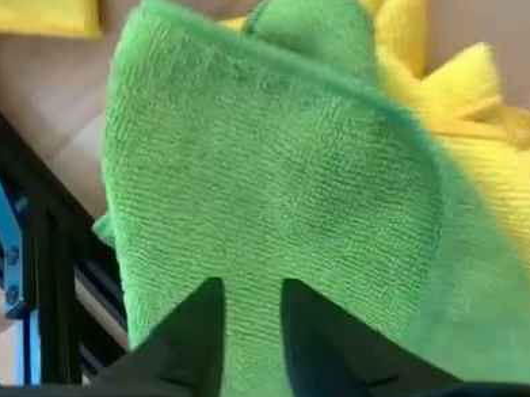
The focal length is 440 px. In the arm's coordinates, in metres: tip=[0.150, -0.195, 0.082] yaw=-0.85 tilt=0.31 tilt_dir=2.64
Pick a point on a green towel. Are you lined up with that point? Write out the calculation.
Green towel: at (296, 180)
Spot straight below the gripper: (279, 244)
Offset right in the image ≈ 0.004 m
Offset up in the image ≈ 0.021 m
Image right, in the arm's axes = (cos(yaw), sin(yaw)) = (cos(-0.85), sin(-0.85)) = (0.660, -0.751)
Image up, in the arm's axes = (-sin(yaw), cos(yaw)) = (0.751, 0.660)
Move = offset right × image right + offset up × image up = 0.004 × (0.660, -0.751) + 0.021 × (0.751, 0.660) = (0.018, 0.011) m
Goal = tip + move = (0.150, -0.195) + (0.018, 0.011) = (0.168, -0.184) m
Distance to move = √(0.018² + 0.011²) = 0.021 m
Lined up (within 0.02 m)? 0.021 ≥ 0.02, so no
